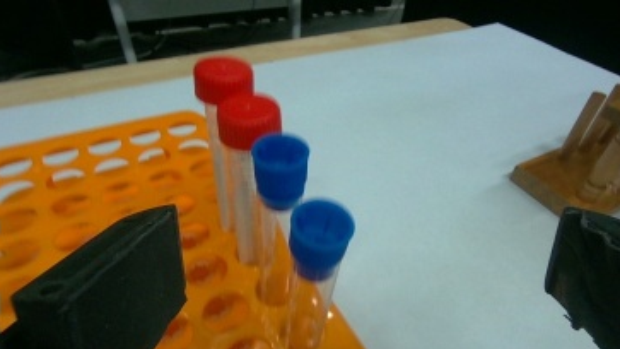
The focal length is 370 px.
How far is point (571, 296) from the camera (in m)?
0.077
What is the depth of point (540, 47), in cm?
53.5
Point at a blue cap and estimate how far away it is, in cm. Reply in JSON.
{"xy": [280, 151], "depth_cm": 10.7}
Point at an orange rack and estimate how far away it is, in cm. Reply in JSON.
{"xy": [58, 183], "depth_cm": 19.7}
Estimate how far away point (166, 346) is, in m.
0.138
